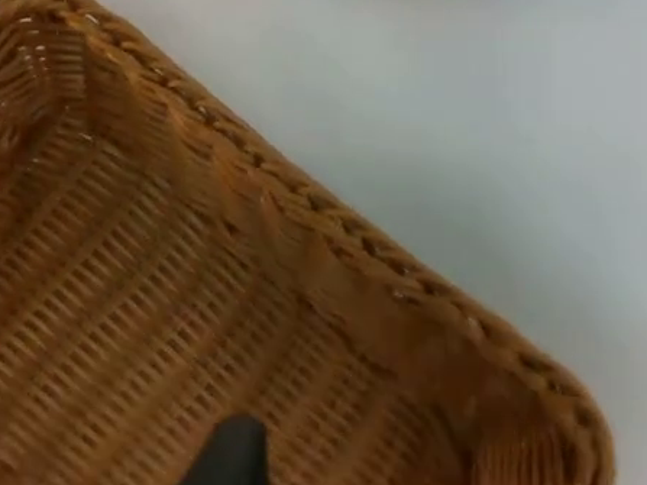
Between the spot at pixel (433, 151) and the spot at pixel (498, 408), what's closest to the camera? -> spot at pixel (498, 408)
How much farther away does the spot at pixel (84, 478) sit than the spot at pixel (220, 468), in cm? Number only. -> 25.4
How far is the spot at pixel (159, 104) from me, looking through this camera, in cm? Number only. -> 34.9
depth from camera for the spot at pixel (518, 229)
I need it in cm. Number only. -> 38.8
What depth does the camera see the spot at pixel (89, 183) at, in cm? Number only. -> 38.7
